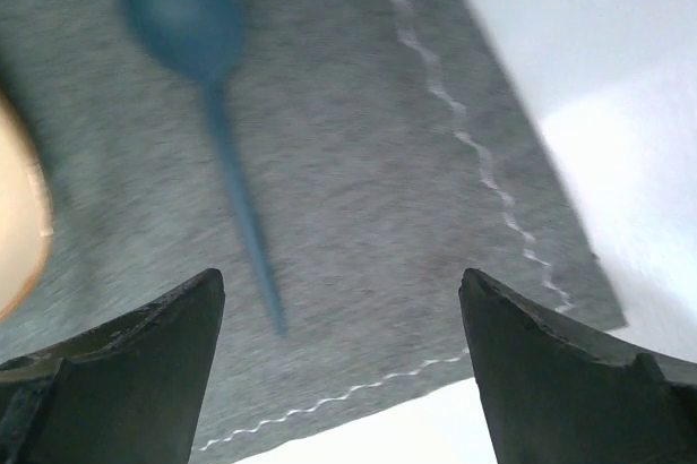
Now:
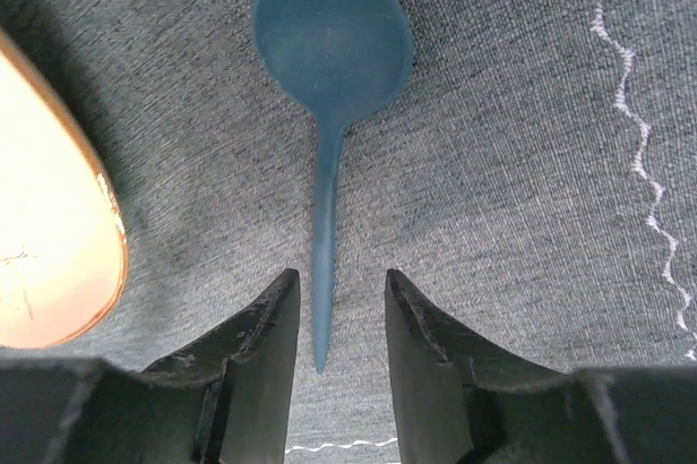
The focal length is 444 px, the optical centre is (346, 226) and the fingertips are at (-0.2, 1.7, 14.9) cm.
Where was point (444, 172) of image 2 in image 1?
[298, 116]
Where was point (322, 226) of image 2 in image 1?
[218, 182]
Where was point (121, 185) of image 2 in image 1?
[46, 161]
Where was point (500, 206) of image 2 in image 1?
[349, 140]
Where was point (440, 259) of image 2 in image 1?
[316, 197]
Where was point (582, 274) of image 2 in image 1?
[428, 193]
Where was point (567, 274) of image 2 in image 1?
[418, 195]
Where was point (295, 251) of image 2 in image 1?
[200, 209]
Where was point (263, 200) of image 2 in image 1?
[163, 162]
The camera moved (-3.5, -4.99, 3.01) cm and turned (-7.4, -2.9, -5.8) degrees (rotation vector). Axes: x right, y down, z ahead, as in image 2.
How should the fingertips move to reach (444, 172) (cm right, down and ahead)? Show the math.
Match in image 1: (298, 116)
Lens distortion: small
Without the rotation = (298, 116) rotated by (7.4, 2.9, 5.8) degrees = (334, 50)
Disparity in y = 50 - 172 = -122 px
Pixels from centre = 50 - 226 = -176 px
Depth = (focal length * move down - pixels from centre * move ahead) / disparity = (444 * (-4.99) - (-176) * 3.01) / (-122) = (-2215.56 - (-529.76)) / (-122) = -1685.8 / (-122) = 13.8 cm
Right of the camera = (x - centre x) * depth / focal length = (444 - 346) * 13.8 / 444 = 3.0 cm
Down from the camera = (y - centre y) * depth / focal length = (172 - 226) * 13.8 / 444 = -1.7 cm
From the fingertips = (right, down, depth) - fingertips = (3.0, -1.7, 13.8) - (-0.2, 1.7, 14.9) = (3.2, -3.4, -1.1) cm
Is that point where the fingertips would close? no
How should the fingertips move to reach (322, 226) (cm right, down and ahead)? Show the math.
Match in image 1: (218, 182)
Lens distortion: small
Without the rotation = (218, 182) rotated by (7.4, 2.9, 5.8) degrees = (247, 112)
Disparity in y = 112 - 226 = -114 px
Pixels from centre = 112 - 226 = -114 px
Depth = (focal length * move down - pixels from centre * move ahead) / disparity = (444 * (-4.99) - (-114) * 3.01) / (-114) = (-2215.56 - (-343.14)) / (-114) = -1872.42 / (-114) = 16.4 cm
Right of the camera = (x - centre x) * depth / focal length = (322 - 346) * 16.4 / 444 = -0.9 cm
Down from the camera = (y - centre y) * depth / focal length = (226 - 226) * 16.4 / 444 = 0.0 cm
From the fingertips = (right, down, depth) - fingertips = (-0.9, 0.0, 16.4) - (-0.2, 1.7, 14.9) = (-0.7, -1.7, 1.5) cm
Is that point where the fingertips would close? no
